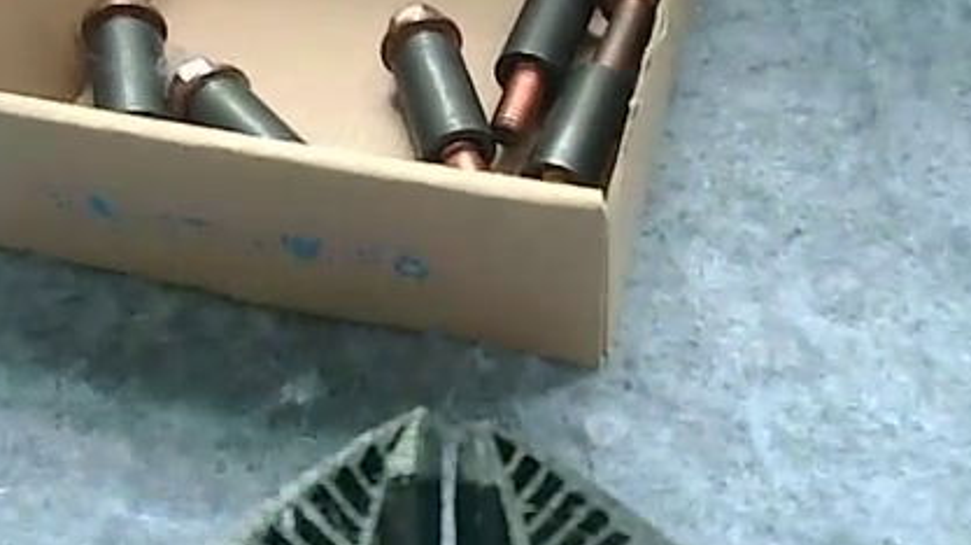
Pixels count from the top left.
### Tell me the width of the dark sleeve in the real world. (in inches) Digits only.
0.7

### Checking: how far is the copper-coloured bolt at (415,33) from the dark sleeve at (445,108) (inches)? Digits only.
1.1

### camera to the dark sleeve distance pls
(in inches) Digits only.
9.5

